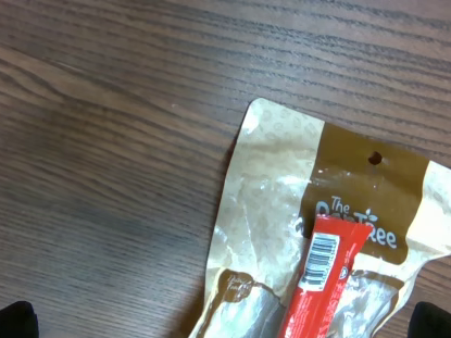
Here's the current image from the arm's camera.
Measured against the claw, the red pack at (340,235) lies right.
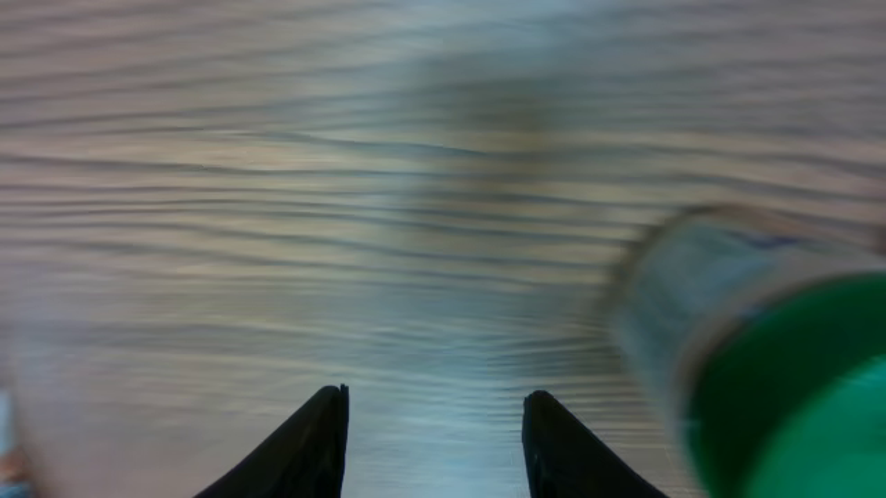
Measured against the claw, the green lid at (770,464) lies right.
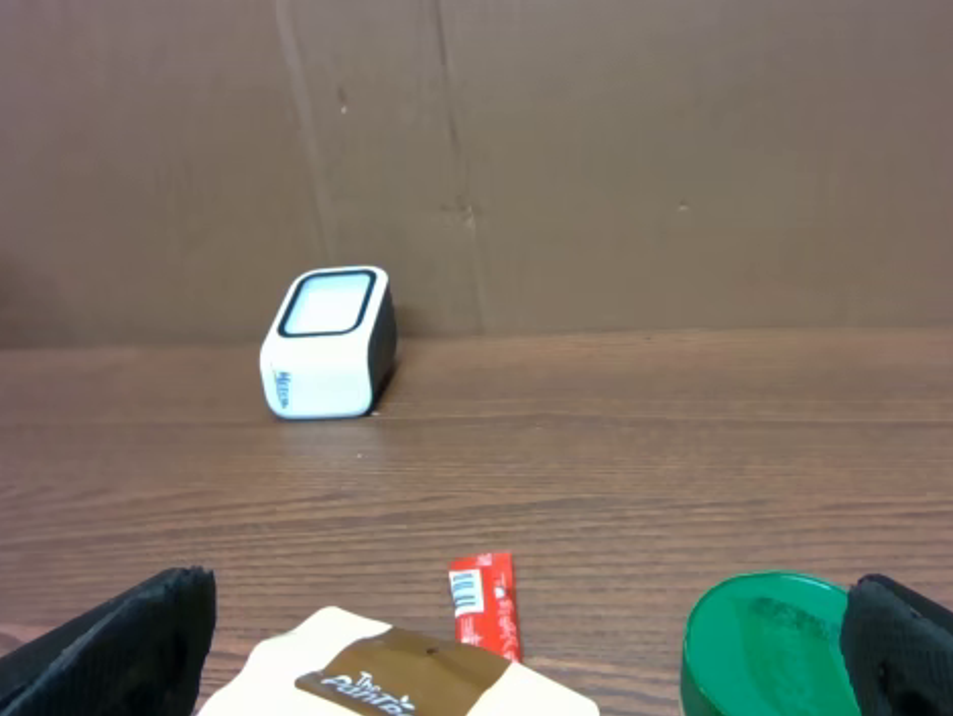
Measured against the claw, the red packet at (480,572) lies left.
